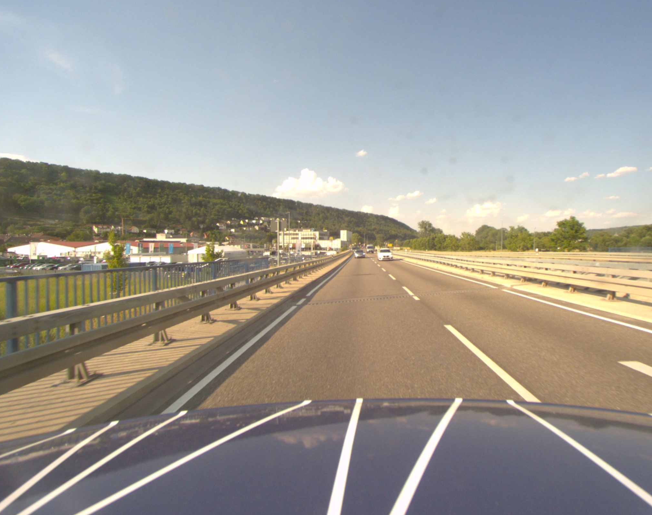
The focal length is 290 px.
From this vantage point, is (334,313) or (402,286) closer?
(334,313)

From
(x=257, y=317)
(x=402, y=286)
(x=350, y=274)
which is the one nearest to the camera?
(x=257, y=317)

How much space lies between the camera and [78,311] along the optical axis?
498 cm

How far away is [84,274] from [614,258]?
199ft

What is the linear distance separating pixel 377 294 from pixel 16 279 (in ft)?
189

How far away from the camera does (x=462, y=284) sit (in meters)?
13.9

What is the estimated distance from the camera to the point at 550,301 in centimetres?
830

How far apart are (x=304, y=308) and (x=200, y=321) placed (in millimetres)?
3673

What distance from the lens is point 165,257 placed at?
81.9 metres

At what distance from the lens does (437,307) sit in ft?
28.7

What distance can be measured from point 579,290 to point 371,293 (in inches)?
286

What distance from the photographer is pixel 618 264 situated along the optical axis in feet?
55.8

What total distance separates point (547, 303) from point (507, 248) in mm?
62060

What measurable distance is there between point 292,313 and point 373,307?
9.03 ft

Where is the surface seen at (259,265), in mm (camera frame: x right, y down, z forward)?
(-2718, 319, 12724)

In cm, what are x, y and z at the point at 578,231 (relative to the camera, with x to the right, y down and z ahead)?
(3938, -400, 4128)

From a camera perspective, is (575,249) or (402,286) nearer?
(402,286)

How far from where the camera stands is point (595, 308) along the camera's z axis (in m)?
7.08

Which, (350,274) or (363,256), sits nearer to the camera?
(350,274)

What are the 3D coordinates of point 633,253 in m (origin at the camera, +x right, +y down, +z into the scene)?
(20.66, -0.25, 17.33)

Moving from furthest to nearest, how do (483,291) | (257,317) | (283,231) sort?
1. (283,231)
2. (483,291)
3. (257,317)

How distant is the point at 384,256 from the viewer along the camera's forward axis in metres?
38.9

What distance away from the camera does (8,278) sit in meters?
49.9
